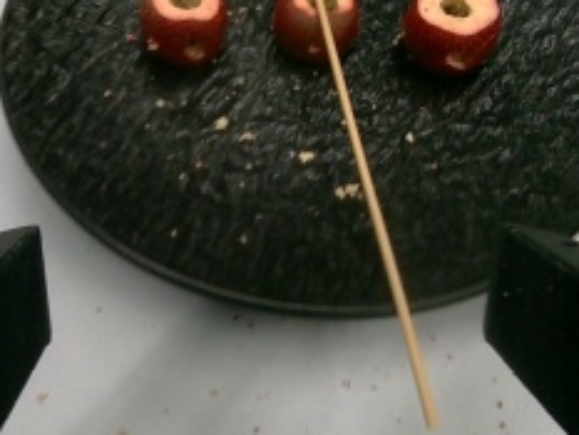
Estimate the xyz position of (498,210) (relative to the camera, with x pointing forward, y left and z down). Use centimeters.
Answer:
(16.7, -6.0, -0.2)

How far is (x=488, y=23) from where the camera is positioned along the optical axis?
0.605 ft

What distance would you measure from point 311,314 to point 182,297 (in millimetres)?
42

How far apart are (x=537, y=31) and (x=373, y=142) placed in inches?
3.04

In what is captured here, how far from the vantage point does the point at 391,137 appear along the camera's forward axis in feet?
0.603

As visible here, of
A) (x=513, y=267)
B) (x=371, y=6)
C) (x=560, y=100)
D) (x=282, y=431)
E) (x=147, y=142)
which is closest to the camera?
(x=513, y=267)

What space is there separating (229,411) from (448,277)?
0.224 feet

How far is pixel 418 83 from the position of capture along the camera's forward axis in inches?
7.76

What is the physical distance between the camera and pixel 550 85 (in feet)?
0.638

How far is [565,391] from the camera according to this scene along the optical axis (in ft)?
0.286

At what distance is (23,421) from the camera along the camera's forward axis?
0.444ft

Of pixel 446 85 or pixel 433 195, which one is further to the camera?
pixel 446 85

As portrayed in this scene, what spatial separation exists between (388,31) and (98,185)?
0.408 ft

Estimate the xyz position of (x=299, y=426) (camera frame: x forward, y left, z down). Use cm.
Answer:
(14.6, -0.2, 5.6)

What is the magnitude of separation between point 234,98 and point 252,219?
5.0cm

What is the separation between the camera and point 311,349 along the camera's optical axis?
0.156 m

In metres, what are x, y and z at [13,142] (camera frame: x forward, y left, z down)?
(0.174, 0.095, -0.026)

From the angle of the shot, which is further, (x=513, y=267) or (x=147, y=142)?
(x=147, y=142)

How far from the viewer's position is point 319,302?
13.9cm

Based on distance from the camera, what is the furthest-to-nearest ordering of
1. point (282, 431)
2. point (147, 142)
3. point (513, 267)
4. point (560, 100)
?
point (560, 100), point (147, 142), point (282, 431), point (513, 267)

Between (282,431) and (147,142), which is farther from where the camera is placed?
(147,142)

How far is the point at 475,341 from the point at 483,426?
2.3cm

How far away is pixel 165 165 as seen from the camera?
16.2 cm
